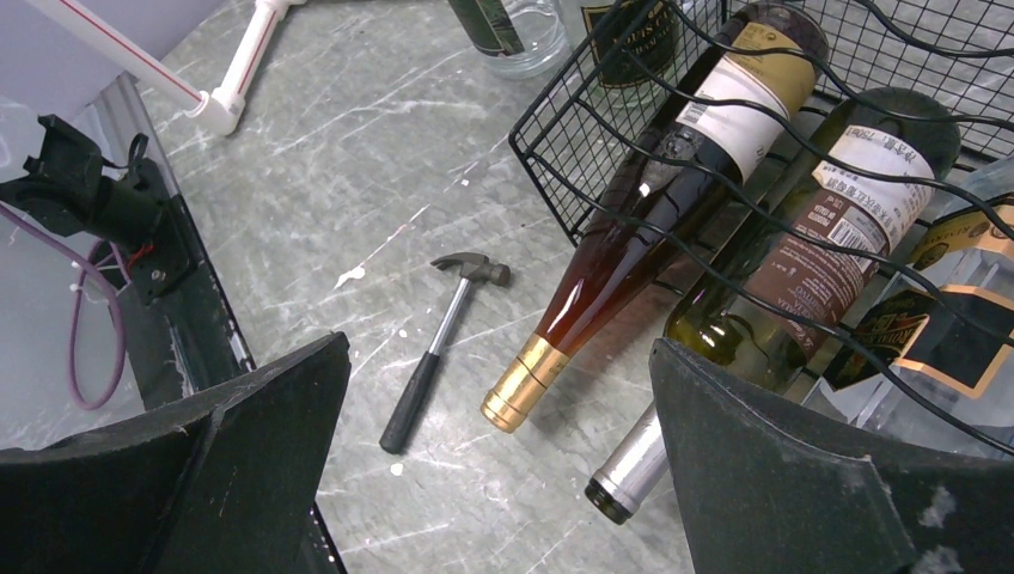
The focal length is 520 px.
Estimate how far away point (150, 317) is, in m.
0.538
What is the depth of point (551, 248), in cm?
41.2
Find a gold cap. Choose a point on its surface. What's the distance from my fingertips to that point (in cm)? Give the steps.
Where the fingertips would meet: pixel (496, 350), depth ≈ 14.9 cm
Gold cap: pixel (539, 361), depth ≈ 32.8 cm
Forward = object depth − fingertip depth = 32.8 − 14.9 = 17.9 cm
Right of the fingertips ≈ 2.1 cm
Down from the fingertips ≈ 3.0 cm
Total distance = √(forward² + right² + down²) = √(17.9² + 2.1² + 3.0²) = 18.3 cm
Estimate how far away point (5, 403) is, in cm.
57.3
